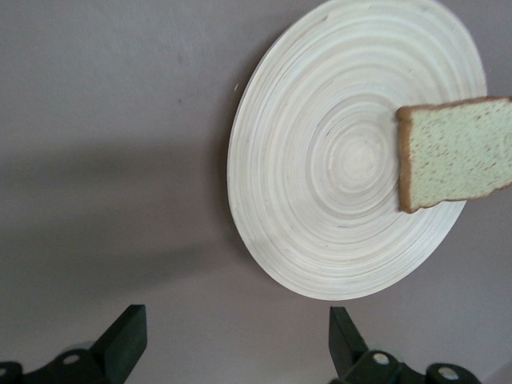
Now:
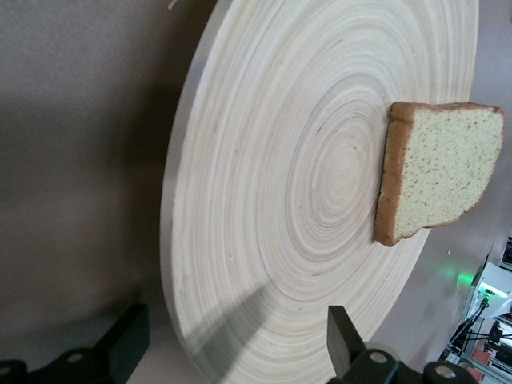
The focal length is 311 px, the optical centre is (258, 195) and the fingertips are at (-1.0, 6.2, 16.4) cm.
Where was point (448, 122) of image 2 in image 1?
[451, 116]
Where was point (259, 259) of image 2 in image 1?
[289, 207]
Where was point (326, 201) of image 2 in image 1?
[344, 177]
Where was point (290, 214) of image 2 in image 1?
[311, 184]
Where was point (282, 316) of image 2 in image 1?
[310, 246]
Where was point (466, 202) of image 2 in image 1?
[495, 181]
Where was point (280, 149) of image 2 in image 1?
[296, 146]
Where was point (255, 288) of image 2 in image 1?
[287, 223]
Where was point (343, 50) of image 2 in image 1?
[337, 86]
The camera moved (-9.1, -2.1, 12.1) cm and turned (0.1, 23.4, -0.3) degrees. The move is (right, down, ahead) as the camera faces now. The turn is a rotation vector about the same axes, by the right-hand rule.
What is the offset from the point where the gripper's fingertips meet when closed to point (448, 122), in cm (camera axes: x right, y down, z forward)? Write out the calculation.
Match in image 1: (451, 116)
Lens distortion: small
Without the rotation = (451, 116) rotated by (-0.1, -23.4, 0.3) degrees = (304, 128)
Disparity in x = 304 − 448 = -144 px
Pixels from centre = 304 − 258 = 46 px
Depth = (focal length × move right − pixels from centre × move ahead) / disparity = (311 × (-9.1) − 46 × 12.1) / (-144) = (-2830.1 − 556.6) / (-144) = -3386.7 / (-144) = 23.5 cm
Right of the camera ≈ 14.5 cm
Down from the camera ≈ -5.6 cm
From the fingertips = (right, down, depth) − fingertips = (14.5, -5.6, 23.5) − (-1.0, 6.2, 16.4) = (15.5, -11.8, 7.1) cm
Between the fingers? no
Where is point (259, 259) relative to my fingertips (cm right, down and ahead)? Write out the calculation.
Match in image 1: (289, 207)
Lens distortion: small
Without the rotation = (289, 207) rotated by (-0.1, -23.4, 0.3) degrees = (159, 208)
Disparity in x = 159 − 259 = -100 px
Pixels from centre = 159 − 258 = -99 px
Depth = (focal length × move right − pixels from centre × move ahead) / disparity = (311 × (-9.1) − (-99) × 12.1) / (-100) = (-2830.1 − (-1197.9)) / (-100) = -1632.2 / (-100) = 16.3 cm
Right of the camera = (x − centre x) × depth / focal length = (259 − 258) × 16.3 / 311 = 0.1 cm
Down from the camera = (y − centre y) × depth / focal length = (259 − 195) × 16.3 / 311 = 3.4 cm
From the fingertips = (right, down, depth) − fingertips = (0.1, 3.4, 16.3) − (-1.0, 6.2, 16.4) = (1.1, -2.8, -0.1) cm
Between the fingers? no
